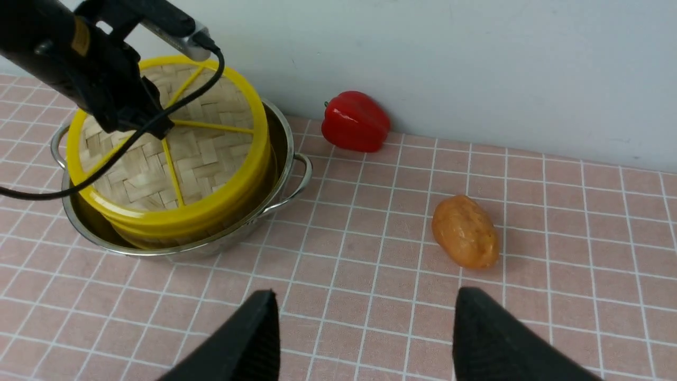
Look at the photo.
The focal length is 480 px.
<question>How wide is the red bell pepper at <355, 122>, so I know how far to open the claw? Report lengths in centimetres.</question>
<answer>9.4 centimetres.</answer>
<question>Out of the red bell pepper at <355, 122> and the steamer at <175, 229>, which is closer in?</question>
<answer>The steamer.</answer>
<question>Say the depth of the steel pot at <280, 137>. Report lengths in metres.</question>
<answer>0.622 metres.</answer>
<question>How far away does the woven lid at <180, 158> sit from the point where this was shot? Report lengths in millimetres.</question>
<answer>559 millimetres.</answer>
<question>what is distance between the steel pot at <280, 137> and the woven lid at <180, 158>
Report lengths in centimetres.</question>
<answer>12.7 centimetres.</answer>
